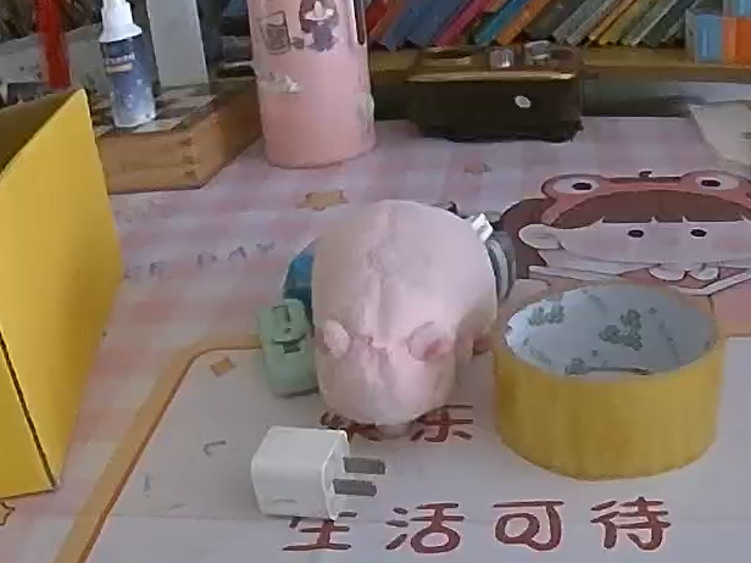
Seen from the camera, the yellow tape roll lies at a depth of 385 mm.
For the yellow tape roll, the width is 83 mm.
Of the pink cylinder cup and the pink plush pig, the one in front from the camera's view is the pink plush pig.
